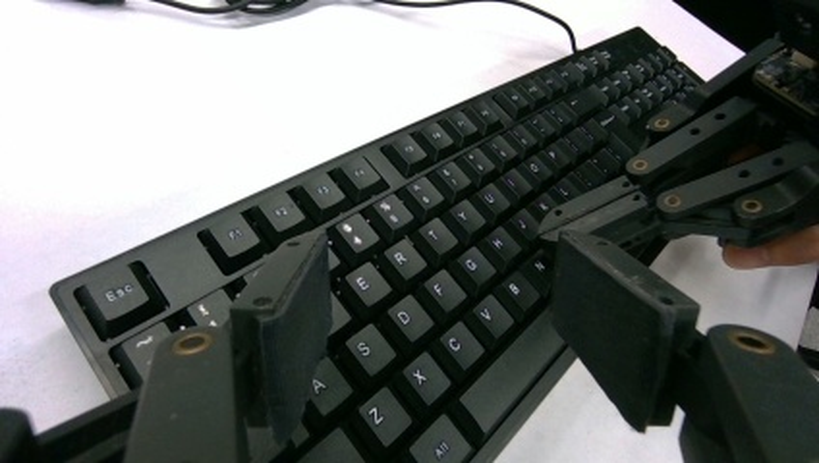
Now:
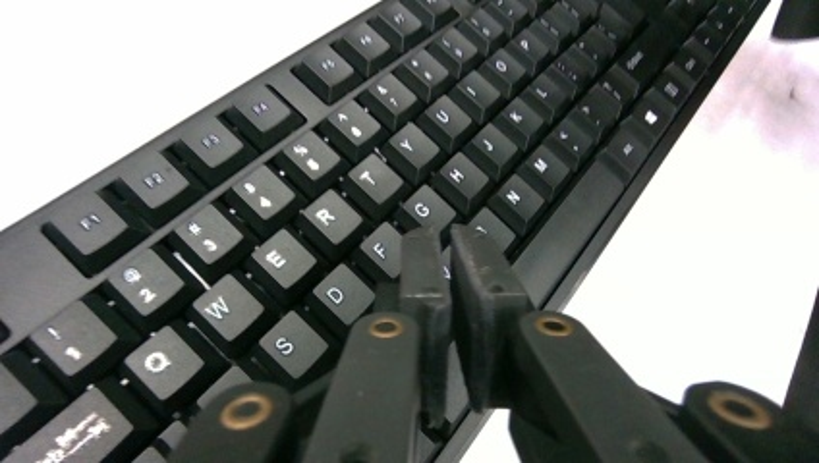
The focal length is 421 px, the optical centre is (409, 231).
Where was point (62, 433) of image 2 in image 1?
hidden
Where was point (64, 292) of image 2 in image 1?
[210, 281]
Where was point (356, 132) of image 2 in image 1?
[426, 200]
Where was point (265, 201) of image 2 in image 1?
[358, 239]
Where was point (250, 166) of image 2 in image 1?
[348, 212]
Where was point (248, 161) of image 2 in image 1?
[347, 208]
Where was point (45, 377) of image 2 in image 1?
hidden
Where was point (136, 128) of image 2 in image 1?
[255, 174]
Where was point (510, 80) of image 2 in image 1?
[540, 178]
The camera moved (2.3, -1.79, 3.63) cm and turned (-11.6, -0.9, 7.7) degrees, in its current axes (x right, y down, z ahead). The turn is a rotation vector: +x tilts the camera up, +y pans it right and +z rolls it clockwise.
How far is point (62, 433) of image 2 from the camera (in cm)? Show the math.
In image 1: hidden, so can't triangulate
Depth ≈ 9.1 cm
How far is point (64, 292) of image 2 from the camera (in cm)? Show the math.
In image 1: (210, 281)
Lens distortion: small
Corrected for the turn = (210, 281) rotated by (11.6, 0.9, -7.7) degrees = (223, 221)
Disparity in x = 223 - 64 = 159 px
Pixels from centre = 223 - 409 = -186 px
Depth = (focal length × move right - pixels from centre × move ahead) / disparity = (421 × 2.3 - (-186) × 3.63) / 159 = (968.3 - (-675.18)) / 159 = 1643.48 / 159 = 10.3 cm
